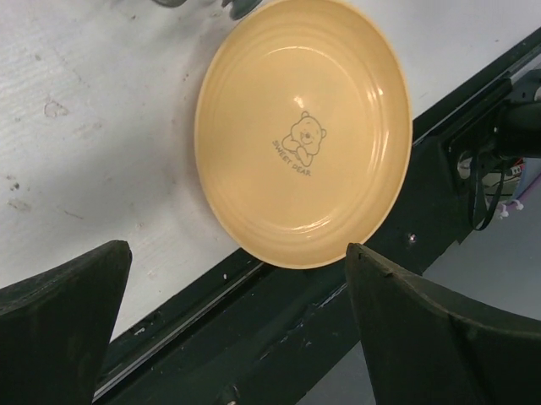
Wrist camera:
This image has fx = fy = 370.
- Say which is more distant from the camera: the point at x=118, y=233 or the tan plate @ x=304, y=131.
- The tan plate @ x=304, y=131
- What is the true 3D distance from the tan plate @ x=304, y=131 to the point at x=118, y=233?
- 6.3 inches
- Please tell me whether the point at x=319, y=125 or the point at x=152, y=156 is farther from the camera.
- The point at x=319, y=125
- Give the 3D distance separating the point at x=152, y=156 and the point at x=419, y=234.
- 11.5 inches
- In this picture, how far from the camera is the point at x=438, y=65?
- 14.8 inches
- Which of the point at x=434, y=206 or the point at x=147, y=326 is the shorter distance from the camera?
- The point at x=147, y=326
